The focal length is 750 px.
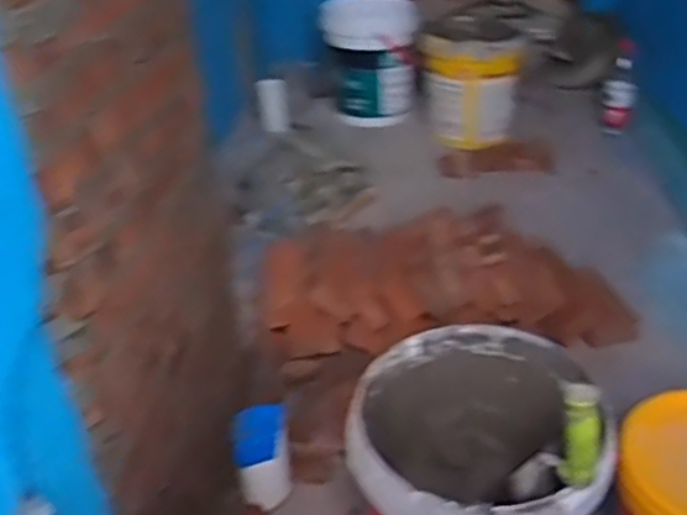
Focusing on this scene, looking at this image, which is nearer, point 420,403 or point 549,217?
point 420,403

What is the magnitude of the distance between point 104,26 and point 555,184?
166.4 centimetres

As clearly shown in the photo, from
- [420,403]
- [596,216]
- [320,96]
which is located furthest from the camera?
[320,96]

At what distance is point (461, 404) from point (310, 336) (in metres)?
0.44

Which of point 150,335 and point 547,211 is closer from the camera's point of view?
point 150,335

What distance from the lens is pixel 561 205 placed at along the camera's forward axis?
2.21m

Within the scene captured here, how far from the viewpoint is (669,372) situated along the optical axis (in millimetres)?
1471

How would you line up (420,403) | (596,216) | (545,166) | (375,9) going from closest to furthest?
(420,403), (596,216), (545,166), (375,9)

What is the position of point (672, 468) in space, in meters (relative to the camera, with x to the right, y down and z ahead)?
(0.415, 0.264, 0.907)

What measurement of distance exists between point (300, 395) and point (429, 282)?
12.37 inches

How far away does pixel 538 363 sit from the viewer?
40.36 inches

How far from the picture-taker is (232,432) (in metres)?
1.17

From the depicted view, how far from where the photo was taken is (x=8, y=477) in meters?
0.64

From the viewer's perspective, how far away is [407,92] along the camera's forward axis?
7.715 ft

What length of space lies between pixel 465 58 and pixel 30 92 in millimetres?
1625

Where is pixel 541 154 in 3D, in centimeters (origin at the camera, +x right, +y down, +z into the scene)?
(61.0, -31.2, 221.0)

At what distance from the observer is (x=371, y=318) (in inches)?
57.14

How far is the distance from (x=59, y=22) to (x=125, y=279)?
0.28 m

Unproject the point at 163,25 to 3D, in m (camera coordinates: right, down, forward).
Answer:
(-0.223, -0.296, 0.972)

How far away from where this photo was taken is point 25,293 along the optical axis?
66.4cm

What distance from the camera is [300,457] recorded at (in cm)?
129.8

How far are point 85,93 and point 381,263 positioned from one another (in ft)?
2.46

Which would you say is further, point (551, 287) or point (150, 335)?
point (551, 287)
